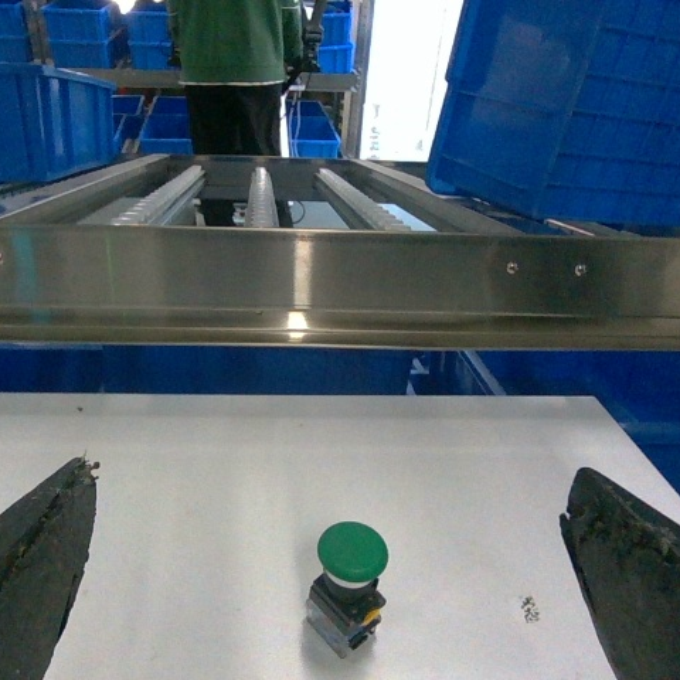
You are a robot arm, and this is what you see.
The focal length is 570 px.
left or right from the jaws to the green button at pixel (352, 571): right
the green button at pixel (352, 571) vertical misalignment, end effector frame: 0.183m down
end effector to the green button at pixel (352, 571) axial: 0.126m
